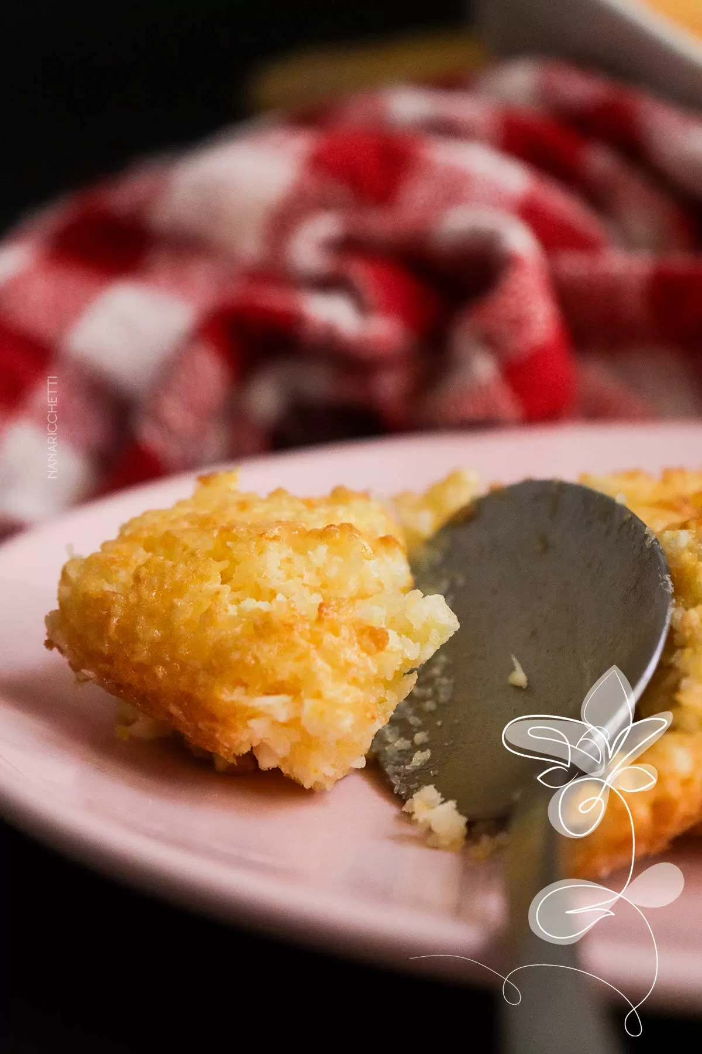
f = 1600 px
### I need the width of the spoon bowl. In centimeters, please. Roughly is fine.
3 cm wide.

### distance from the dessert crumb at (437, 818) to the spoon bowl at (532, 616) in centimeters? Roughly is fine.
That's roughly 3 cm.

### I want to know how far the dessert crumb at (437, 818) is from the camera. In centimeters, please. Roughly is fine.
The depth is 19 cm.

